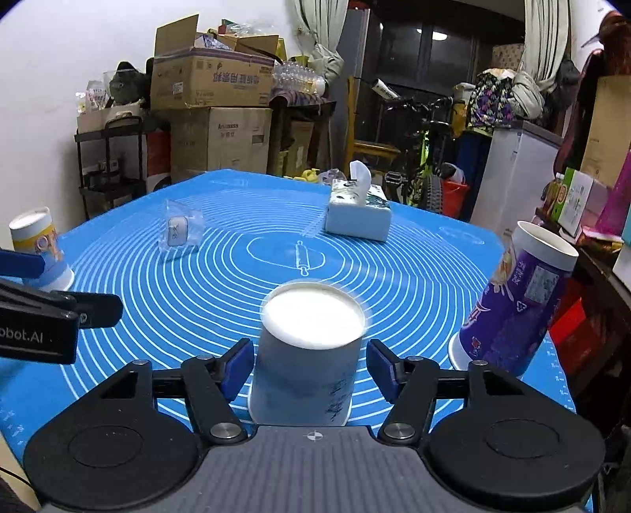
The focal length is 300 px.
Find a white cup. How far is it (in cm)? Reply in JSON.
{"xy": [306, 363], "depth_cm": 12.3}
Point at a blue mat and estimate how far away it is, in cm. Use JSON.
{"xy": [414, 276], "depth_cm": 33.4}
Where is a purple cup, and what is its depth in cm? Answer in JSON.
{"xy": [517, 304], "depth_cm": 16.9}
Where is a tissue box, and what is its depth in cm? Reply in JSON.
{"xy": [357, 217], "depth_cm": 39.8}
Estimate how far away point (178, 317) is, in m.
0.234
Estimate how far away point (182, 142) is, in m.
1.007
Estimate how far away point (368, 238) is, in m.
0.411
